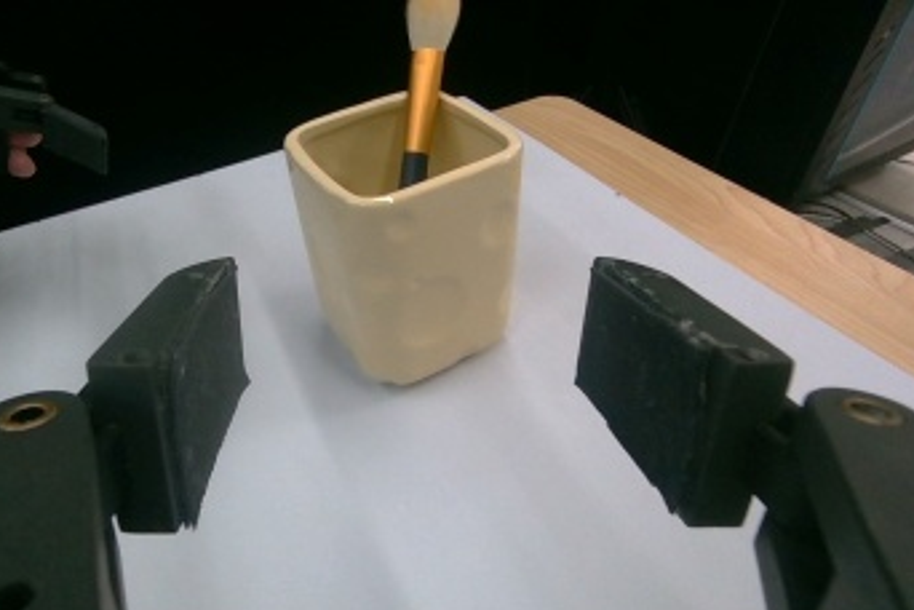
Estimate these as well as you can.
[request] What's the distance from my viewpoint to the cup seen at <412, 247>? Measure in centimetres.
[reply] 22.7
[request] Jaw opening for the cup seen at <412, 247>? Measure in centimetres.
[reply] 9.6
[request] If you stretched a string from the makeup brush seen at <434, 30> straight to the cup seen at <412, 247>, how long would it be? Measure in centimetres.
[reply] 10.6
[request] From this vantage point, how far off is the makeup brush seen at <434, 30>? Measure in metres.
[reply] 0.258
